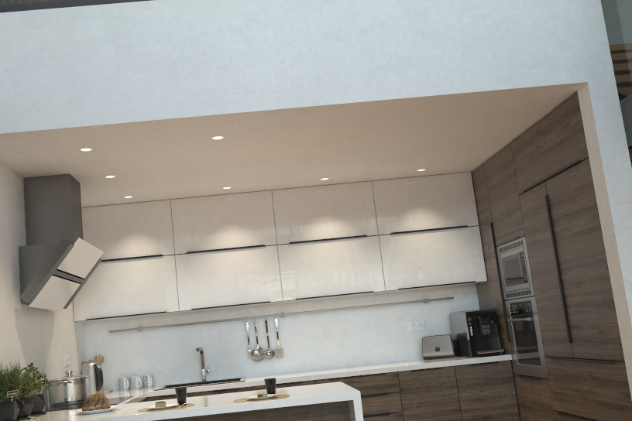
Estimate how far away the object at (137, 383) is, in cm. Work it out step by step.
Edges: (118, 384), (152, 381)
Physical size ~ 29.3 cm
Size in pixels = sqrt((152 - 118)**2 + (384 - 381)**2) = 34 px
Focal length ~ 690 px
Depth = focal length * physical size / size in pixels = 690 * 29.3 / 34 = 594.6 cm
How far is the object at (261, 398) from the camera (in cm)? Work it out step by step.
Edges: (234, 401), (289, 395)
Physical size ~ 29.6 cm
Size in pixels = sqrt((289 - 234)**2 + (401 - 395)**2) = 55 px
Depth = focal length * physical size / size in pixels = 690 * 29.6 / 55 = 371.3 cm
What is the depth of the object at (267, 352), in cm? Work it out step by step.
Edges: (254, 320), (261, 360)
Physical size ~ 35.4 cm
Size in pixels = sqrt((261 - 254)**2 + (360 - 320)**2) = 41 px
Depth = focal length * physical size / size in pixels = 690 * 35.4 / 41 = 595.8 cm
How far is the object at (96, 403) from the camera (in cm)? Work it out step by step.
Edges: (81, 408), (110, 404)
Physical size ~ 16.7 cm
Size in pixels = sqrt((110 - 81)**2 + (408 - 404)**2) = 29 px
Depth = focal length * physical size / size in pixels = 690 * 16.7 / 29 = 397.3 cm
